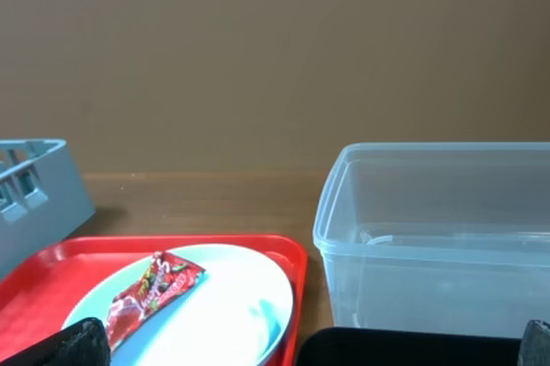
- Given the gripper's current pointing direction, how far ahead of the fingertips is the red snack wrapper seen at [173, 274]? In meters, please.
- Roughly 0.258 meters.
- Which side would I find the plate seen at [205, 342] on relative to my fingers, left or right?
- It's left for the plate seen at [205, 342].
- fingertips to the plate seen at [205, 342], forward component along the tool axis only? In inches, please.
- Roughly 7.1 inches.
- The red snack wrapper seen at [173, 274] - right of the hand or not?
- no
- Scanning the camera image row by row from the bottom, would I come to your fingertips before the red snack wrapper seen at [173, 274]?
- Yes.
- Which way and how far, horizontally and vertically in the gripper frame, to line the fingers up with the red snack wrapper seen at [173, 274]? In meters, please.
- It's 0.134 meters left and 0.174 meters down.
